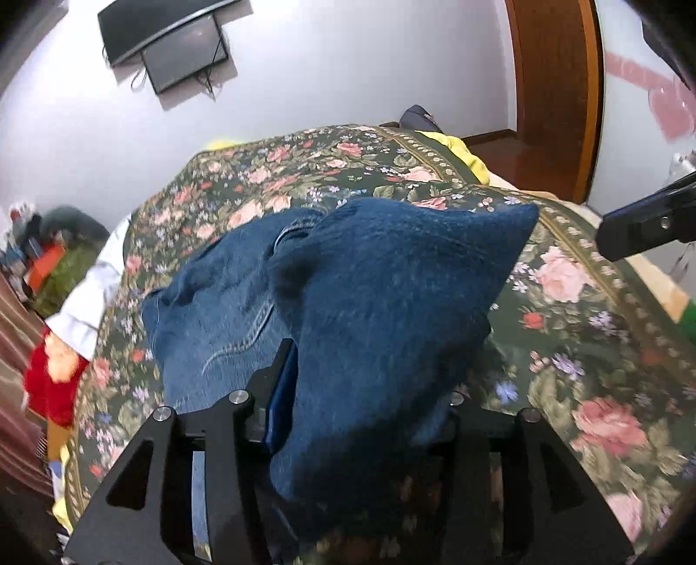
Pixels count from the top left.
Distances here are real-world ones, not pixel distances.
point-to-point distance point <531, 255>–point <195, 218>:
590 mm
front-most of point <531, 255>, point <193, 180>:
Point <531, 255>
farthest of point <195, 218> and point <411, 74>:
Point <411, 74>
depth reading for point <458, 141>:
462 mm
